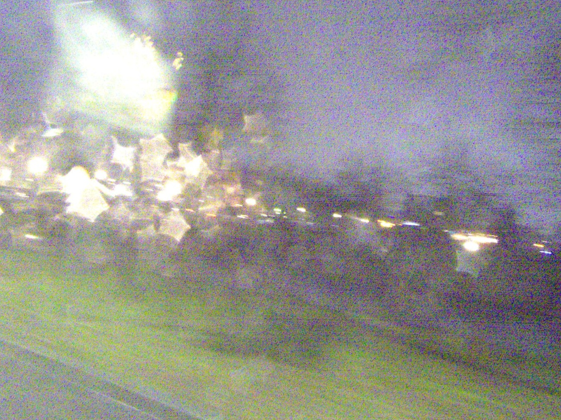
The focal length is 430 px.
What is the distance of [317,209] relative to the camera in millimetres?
50574

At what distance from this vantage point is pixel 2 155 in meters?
13.2

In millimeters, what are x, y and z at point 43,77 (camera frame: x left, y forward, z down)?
(2467, 4367, -1334)

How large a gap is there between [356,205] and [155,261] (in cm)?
3491

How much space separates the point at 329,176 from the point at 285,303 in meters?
37.7

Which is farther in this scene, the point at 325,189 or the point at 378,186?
the point at 325,189

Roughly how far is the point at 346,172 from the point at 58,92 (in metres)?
39.9

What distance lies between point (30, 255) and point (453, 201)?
1322 inches

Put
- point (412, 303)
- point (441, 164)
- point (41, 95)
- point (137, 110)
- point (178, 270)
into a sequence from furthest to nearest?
point (441, 164) > point (178, 270) > point (412, 303) > point (137, 110) > point (41, 95)

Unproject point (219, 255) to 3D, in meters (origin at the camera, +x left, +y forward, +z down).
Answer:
(1.90, 13.10, 1.34)

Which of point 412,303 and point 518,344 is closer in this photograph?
point 518,344

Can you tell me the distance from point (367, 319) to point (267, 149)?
9963 mm

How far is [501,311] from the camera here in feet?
30.6

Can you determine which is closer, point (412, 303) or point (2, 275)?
point (2, 275)

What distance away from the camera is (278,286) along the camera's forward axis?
30.1ft

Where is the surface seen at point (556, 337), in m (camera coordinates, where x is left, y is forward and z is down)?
(-4.58, 7.51, 2.06)

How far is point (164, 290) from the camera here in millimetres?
7402

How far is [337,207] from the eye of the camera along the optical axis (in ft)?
146

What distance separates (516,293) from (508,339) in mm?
5740

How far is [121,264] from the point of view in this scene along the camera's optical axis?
9.93 metres

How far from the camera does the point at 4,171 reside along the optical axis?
520 inches

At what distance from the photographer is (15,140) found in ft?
43.9

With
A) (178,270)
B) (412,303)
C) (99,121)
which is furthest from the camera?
(178,270)
